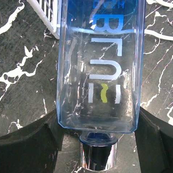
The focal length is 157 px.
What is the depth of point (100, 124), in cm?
11.1
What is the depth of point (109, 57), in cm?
11.0
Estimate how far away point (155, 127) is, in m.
0.089
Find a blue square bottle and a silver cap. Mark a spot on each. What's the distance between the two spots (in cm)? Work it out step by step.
Blue square bottle: at (100, 53), depth: about 11.0 cm
Silver cap: at (98, 156), depth: about 12.3 cm
Gap in the image plane: about 7.8 cm
Depth gap = 12.3 - 11.0 = 1.3 cm
Straight-line distance = sqrt(gap in the image plane^2 + depth gap^2) = sqrt(7.8^2 + 1.3^2) = 7.9 cm
